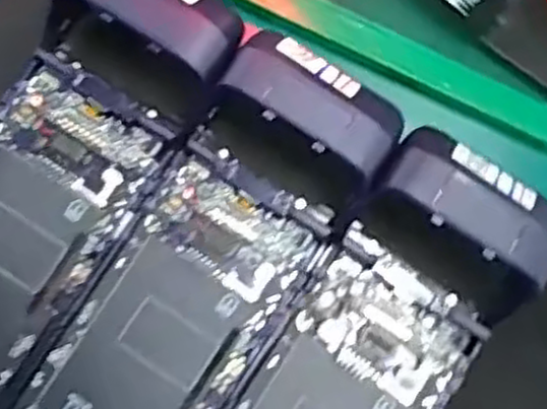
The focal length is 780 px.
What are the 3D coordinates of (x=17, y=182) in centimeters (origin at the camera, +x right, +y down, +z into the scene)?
(-11.7, -1.0, 35.0)

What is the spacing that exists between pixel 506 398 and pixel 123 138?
8.52 inches

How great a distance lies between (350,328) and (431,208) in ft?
0.221

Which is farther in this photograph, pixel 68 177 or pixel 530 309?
pixel 530 309

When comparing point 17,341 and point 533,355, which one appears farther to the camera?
point 533,355

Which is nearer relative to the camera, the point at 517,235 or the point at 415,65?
the point at 517,235

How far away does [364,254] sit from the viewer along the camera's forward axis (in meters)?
0.360

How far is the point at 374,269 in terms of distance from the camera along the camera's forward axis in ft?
1.183

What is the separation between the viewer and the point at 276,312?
0.356 meters

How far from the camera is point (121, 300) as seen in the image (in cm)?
34.9

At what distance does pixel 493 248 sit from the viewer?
0.330 meters

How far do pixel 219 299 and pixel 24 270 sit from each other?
8.9 cm

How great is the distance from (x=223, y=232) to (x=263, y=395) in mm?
74

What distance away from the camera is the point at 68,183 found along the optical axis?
13.89 inches

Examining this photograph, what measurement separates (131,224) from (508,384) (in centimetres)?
19.2

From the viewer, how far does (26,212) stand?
13.78 inches

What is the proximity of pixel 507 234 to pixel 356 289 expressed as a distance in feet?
0.231

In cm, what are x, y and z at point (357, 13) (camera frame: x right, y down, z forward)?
(4.2, -9.7, 39.5)

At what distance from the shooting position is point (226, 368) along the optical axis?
35.1 centimetres

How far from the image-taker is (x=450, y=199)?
33.1 centimetres

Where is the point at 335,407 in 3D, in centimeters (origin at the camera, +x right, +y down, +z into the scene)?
(2.7, 8.9, 35.1)
